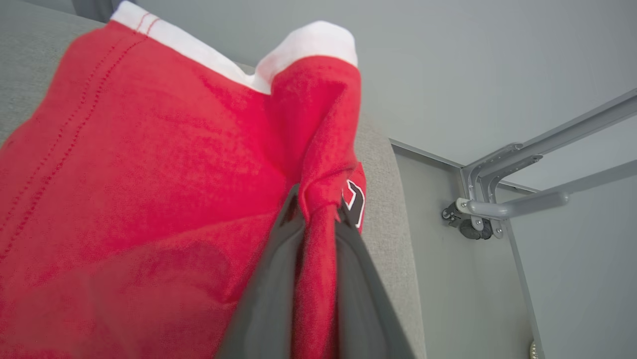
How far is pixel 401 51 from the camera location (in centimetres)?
48.3

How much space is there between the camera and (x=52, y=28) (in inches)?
7.14

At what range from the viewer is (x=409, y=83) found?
543 mm

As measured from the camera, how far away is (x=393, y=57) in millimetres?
496

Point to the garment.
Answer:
[150, 164]

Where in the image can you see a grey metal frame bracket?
(491, 208)

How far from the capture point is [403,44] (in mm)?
470
